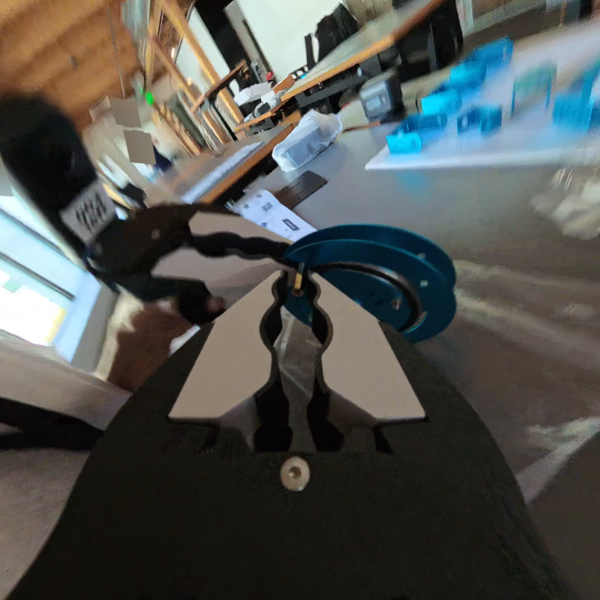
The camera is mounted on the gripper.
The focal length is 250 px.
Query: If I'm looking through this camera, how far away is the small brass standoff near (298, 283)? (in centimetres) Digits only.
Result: 14.1
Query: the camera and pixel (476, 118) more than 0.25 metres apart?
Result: Yes.
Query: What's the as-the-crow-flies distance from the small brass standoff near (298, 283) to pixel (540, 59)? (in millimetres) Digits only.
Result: 530
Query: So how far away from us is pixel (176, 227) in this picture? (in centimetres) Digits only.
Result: 18.9
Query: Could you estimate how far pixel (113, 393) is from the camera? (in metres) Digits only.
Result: 0.254
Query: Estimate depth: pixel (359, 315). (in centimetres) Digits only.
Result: 9.9
